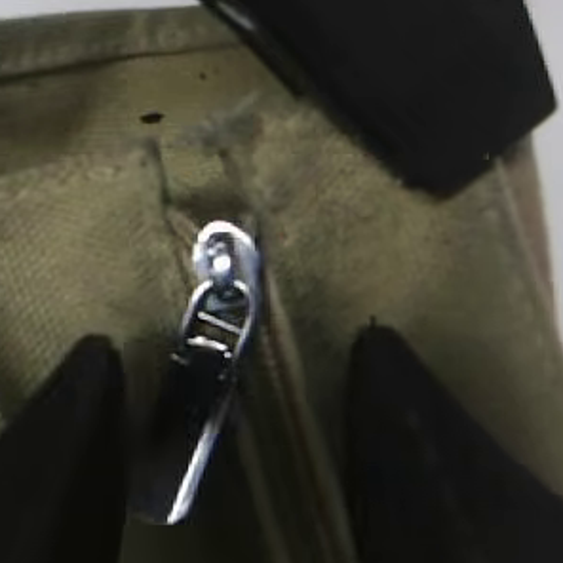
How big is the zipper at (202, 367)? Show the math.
Actual span ≈ 3.8 cm
Opposite edges: (161, 524), (240, 228)
Apparent span = √((240 - 161)² + (524 - 228)²) = 306 px
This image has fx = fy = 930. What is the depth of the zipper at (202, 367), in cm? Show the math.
Distance from the camera = focal length · actual span / apparent span = 930 · 3.8 / 306 = 11.5 cm
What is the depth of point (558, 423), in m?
0.121
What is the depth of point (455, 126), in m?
0.107
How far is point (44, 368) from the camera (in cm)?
11.5
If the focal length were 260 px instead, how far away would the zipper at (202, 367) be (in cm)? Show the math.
Distance from the camera = focal length · actual span / apparent span = 260 · 3.8 / 306 = 3.2 cm
